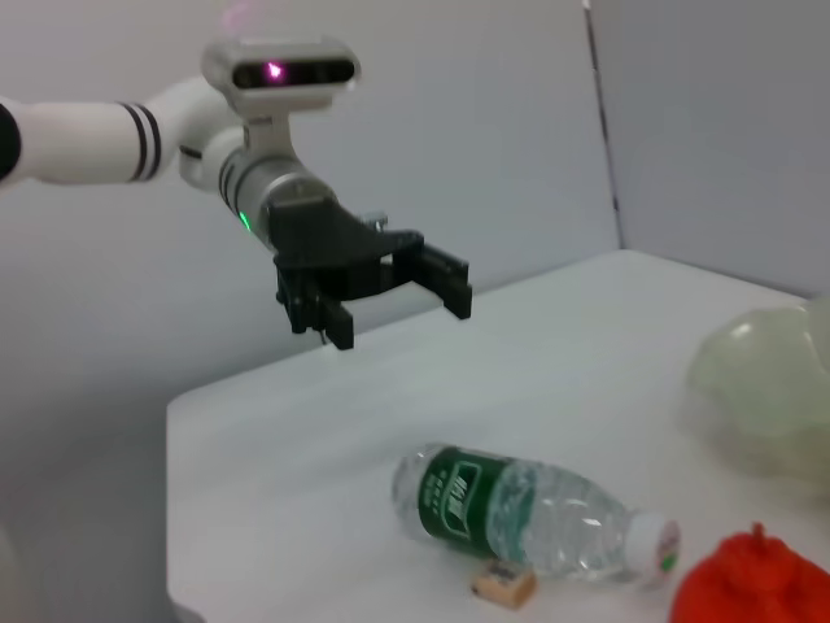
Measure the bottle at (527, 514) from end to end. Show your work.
Physical span ≈ 18.1 cm
Opposite edges: (396, 473), (676, 561)
Span in the image = √((676 - 396)² + (561 - 473)²) = 294 px
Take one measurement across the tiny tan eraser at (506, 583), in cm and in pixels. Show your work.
Physical span ≈ 3.2 cm
Opposite edges: (479, 574), (533, 593)
Span in the image = √((533 - 479)² + (593 - 574)²) = 57 px
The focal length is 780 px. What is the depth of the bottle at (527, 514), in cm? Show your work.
Depth = focal length × physical span / span in the image = 780 × 18.1 / 294 = 48.0 cm
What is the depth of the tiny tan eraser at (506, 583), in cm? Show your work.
Depth = focal length × physical span / span in the image = 780 × 3.2 / 57 = 43.8 cm
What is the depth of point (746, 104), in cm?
73.3
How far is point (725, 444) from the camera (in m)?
0.547
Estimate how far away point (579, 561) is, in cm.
43.0
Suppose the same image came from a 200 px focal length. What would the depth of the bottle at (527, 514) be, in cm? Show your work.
Depth = focal length × physical span / span in the image = 200 × 18.1 / 294 = 12.3 cm
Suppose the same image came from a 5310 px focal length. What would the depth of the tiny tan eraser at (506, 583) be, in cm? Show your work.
Depth = focal length × physical span / span in the image = 5310 × 3.2 / 57 = 298.1 cm
